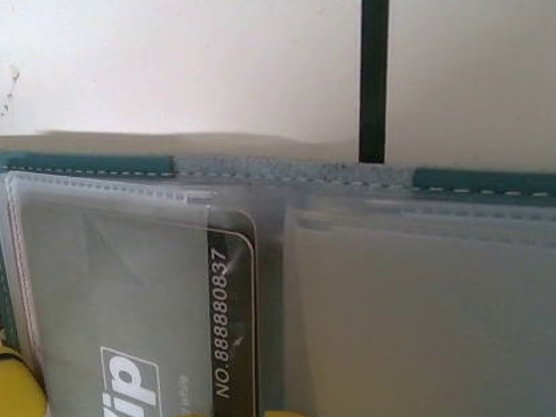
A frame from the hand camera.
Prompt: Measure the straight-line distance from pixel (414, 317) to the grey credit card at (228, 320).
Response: About 29 millimetres.

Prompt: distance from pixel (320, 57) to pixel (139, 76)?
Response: About 36 millimetres.

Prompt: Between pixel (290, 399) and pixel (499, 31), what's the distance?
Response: About 60 millimetres.

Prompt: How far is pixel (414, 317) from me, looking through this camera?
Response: About 76 millimetres.

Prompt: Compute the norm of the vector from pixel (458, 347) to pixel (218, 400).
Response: About 41 millimetres.

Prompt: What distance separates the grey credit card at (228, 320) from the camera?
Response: About 85 millimetres.

